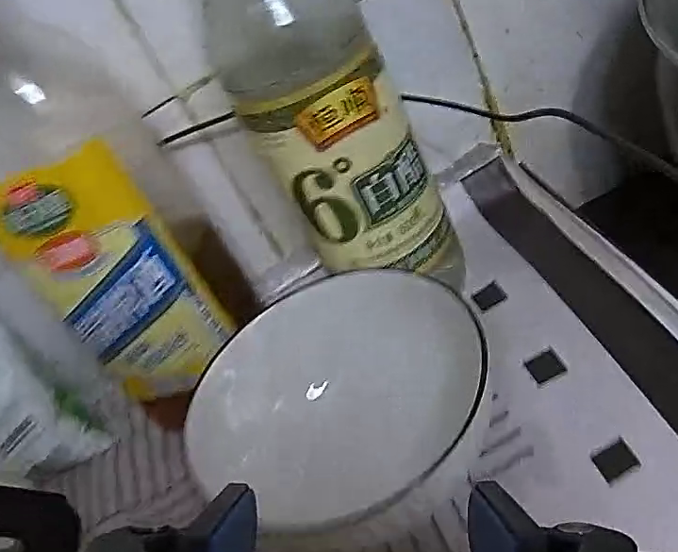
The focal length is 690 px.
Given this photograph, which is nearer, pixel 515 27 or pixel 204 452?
pixel 204 452

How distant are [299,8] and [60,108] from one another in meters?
0.10

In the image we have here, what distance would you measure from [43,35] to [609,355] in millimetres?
270

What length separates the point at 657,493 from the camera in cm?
23.0

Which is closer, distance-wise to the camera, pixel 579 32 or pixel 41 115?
pixel 41 115

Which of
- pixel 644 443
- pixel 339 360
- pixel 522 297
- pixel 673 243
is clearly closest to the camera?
pixel 644 443

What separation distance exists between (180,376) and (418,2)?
0.744ft

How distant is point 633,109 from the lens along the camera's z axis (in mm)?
422

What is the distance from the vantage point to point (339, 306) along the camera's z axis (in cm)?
29.7

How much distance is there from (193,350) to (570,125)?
10.48 inches

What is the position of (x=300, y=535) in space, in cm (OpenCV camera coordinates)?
(-1.3, 8.2, 21.2)

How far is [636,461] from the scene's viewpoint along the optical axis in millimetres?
243

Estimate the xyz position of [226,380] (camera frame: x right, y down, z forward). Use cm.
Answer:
(-4.7, 4.4, 29.0)

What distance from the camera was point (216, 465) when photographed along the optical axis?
0.861 ft

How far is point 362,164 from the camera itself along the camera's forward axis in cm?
28.3

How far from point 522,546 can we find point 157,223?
8.78 inches

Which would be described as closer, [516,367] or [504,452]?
[504,452]

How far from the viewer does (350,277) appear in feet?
0.97

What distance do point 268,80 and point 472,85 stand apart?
0.17 m

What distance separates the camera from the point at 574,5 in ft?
1.23

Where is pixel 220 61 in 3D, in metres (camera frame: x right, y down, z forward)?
(-0.048, -0.086, 0.270)

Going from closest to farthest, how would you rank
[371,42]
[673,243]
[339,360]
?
[371,42] → [339,360] → [673,243]

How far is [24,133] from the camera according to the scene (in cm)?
25.0
